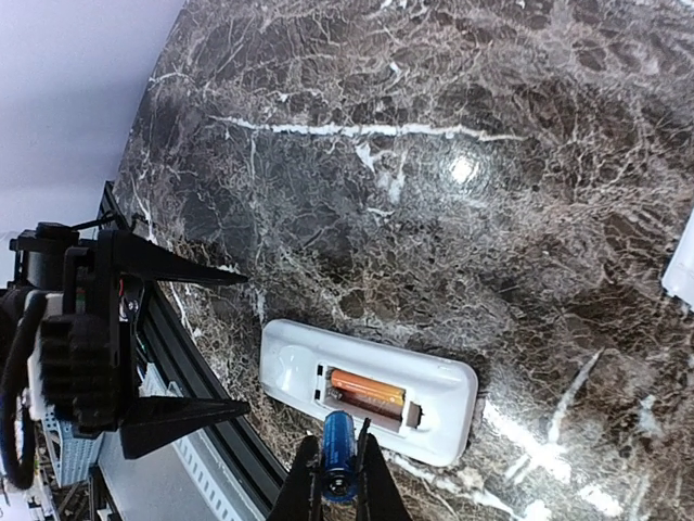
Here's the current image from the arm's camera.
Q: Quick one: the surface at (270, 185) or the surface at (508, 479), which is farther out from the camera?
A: the surface at (270, 185)
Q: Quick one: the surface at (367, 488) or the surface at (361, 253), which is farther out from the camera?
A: the surface at (361, 253)
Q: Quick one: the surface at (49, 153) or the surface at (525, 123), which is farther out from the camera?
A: the surface at (49, 153)
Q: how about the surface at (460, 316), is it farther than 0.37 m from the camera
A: no
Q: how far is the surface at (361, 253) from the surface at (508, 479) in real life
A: 0.137 m
